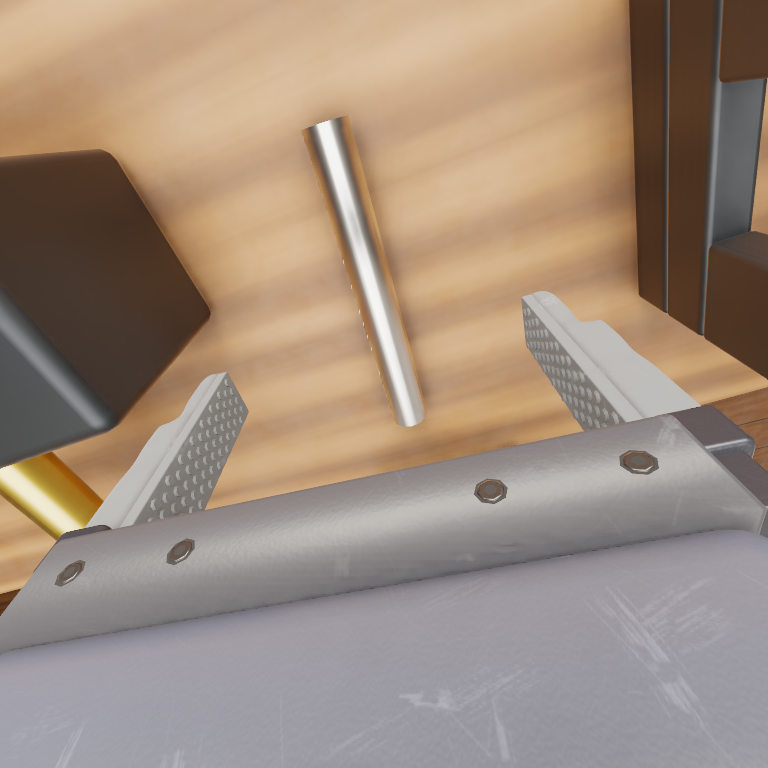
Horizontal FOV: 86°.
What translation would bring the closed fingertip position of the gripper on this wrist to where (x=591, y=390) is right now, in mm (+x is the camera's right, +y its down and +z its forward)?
(52, 11, -59)

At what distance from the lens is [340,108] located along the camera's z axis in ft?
0.669

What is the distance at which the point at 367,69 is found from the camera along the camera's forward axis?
19.6cm

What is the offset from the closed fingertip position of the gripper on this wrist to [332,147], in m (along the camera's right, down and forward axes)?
(-0.020, -0.101, 0.037)

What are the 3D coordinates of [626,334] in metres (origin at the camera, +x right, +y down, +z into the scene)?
(0.160, -0.033, 0.272)

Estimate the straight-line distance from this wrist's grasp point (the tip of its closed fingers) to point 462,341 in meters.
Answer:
0.131

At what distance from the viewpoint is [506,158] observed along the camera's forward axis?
0.711 ft

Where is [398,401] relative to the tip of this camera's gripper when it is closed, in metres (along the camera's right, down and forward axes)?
(0.013, 0.021, 0.114)

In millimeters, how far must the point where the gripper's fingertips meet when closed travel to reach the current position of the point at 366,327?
94

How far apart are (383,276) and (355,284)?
0.053 ft

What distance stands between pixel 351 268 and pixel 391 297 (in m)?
0.028

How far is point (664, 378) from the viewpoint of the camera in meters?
0.089

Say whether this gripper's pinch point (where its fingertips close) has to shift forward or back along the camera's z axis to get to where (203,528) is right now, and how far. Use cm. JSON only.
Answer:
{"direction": "back", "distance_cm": 8.6}

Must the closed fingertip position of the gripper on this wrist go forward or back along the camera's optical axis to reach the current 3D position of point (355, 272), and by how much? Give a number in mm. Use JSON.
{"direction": "forward", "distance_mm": 69}

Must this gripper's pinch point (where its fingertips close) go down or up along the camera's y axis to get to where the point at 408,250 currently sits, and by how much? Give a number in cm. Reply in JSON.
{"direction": "up", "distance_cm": 6.8}

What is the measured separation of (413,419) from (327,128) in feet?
0.566

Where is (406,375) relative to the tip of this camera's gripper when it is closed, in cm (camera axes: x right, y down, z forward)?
(1.8, 0.4, 10.4)

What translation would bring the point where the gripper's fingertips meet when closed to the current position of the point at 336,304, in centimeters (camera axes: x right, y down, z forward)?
(-2.6, -4.0, 10.2)

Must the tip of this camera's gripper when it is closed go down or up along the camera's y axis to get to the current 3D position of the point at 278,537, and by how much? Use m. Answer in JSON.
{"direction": "down", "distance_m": 0.034}

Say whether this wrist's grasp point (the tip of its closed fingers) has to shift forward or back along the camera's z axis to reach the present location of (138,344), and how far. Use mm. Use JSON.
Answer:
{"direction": "forward", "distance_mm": 28}
